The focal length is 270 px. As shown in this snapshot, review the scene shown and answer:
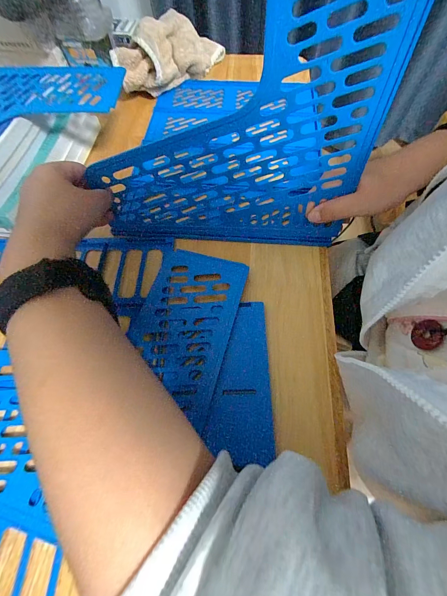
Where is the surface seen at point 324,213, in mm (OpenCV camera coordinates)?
(101, -87, 260)

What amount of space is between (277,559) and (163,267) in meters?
0.25

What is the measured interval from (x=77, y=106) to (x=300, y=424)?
0.38 metres

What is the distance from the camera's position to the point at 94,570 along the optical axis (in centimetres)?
11.6

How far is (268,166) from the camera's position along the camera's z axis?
234 mm

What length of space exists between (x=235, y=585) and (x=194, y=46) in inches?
22.90

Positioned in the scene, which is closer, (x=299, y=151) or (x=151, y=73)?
(x=299, y=151)

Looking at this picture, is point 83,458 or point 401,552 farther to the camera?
point 83,458

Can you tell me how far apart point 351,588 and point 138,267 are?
0.28 meters

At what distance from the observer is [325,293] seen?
0.949 feet

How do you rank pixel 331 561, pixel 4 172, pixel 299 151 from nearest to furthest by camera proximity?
pixel 331 561 → pixel 299 151 → pixel 4 172

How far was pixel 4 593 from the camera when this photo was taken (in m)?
0.22

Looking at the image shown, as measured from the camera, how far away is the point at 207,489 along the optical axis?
0.13m

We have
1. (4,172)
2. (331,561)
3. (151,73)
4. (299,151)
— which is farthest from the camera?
(151,73)

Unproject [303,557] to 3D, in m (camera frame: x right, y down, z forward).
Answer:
(0.025, 0.080, 0.096)

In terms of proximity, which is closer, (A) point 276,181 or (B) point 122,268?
(A) point 276,181

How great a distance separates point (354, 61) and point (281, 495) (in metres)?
0.24

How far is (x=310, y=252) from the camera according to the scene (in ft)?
1.01

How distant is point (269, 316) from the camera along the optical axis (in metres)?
0.28

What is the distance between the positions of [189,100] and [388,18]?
354mm

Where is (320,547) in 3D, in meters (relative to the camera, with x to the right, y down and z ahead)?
(0.033, 0.081, 0.100)

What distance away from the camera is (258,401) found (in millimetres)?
247

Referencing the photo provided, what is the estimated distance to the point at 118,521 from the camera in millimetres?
116
